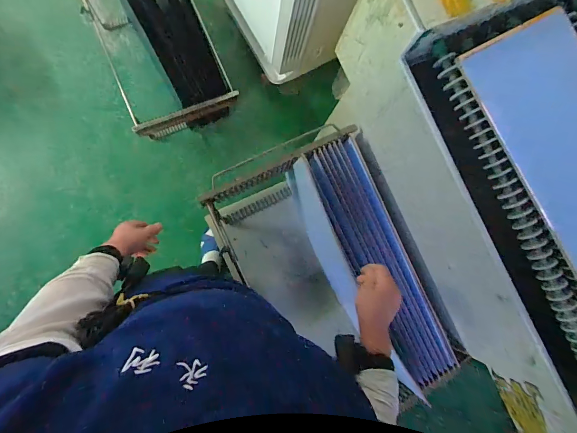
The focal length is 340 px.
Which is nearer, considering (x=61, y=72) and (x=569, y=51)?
(x=569, y=51)

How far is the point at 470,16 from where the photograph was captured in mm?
601

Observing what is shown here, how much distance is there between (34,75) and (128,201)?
0.756 m

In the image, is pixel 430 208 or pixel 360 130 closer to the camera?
pixel 430 208

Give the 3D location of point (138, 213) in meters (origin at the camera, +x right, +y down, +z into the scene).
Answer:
(-0.710, -0.015, 1.583)

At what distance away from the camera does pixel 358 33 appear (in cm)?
68.0

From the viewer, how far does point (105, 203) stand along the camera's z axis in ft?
5.181

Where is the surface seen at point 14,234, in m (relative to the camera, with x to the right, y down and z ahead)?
(-1.218, 0.081, 1.493)

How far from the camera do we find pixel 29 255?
1513 mm

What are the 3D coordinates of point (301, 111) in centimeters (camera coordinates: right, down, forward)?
(6.4, -51.9, 165.4)

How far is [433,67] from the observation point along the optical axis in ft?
2.123

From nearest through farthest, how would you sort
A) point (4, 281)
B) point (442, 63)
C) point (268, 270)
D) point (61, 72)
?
point (442, 63) < point (268, 270) < point (4, 281) < point (61, 72)

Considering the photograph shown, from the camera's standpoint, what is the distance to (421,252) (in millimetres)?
835

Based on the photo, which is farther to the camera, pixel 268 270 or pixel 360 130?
pixel 268 270

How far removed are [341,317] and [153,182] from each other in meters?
1.089

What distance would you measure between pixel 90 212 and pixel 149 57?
78.1 cm

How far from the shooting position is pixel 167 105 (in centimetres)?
164.8

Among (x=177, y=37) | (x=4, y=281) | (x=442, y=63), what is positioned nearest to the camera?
(x=442, y=63)

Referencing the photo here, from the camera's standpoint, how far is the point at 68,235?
155.8 cm

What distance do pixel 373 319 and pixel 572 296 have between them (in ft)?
1.177

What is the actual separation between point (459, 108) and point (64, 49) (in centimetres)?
184.2

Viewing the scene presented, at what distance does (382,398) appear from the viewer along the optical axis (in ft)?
1.727

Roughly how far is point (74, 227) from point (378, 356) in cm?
153.2
